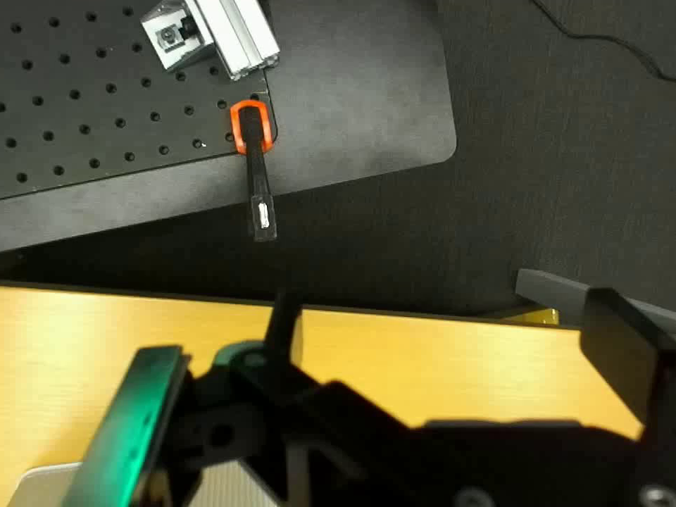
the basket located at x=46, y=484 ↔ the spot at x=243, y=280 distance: 88.3 centimetres
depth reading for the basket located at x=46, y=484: 56.6 centimetres
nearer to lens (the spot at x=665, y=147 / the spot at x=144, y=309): the spot at x=144, y=309
